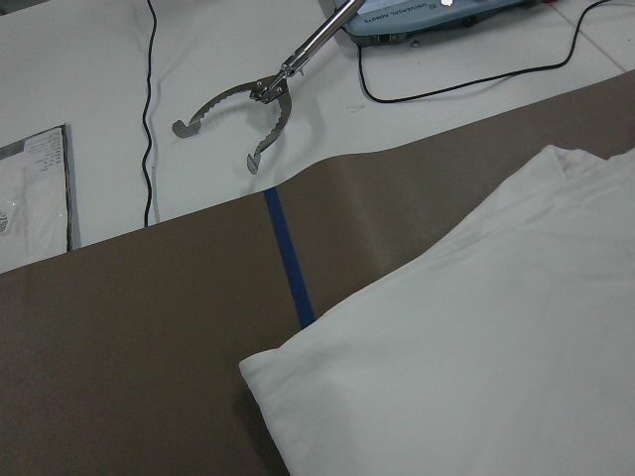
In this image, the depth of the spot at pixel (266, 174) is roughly 20.0 inches.
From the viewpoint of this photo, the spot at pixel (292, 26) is 25.8 inches away.
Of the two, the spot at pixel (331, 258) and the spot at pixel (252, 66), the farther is the spot at pixel (252, 66).
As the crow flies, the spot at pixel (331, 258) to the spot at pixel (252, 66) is 15.9 inches.
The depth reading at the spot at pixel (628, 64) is 20.2 inches.
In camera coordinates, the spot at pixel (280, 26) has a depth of 26.0 inches.
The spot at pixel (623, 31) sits 21.4 inches from the camera.
